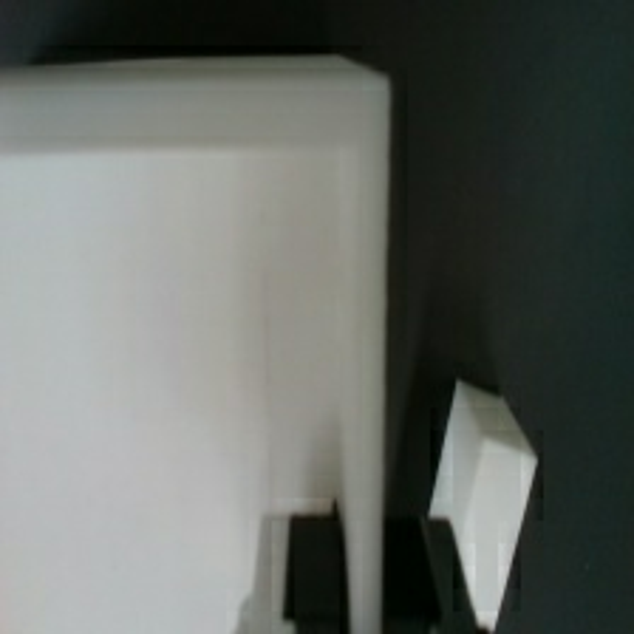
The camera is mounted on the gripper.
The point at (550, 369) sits 0.19 meters from the camera.
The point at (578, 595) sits 0.21 meters from the camera.
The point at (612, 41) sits 0.17 meters from the camera.
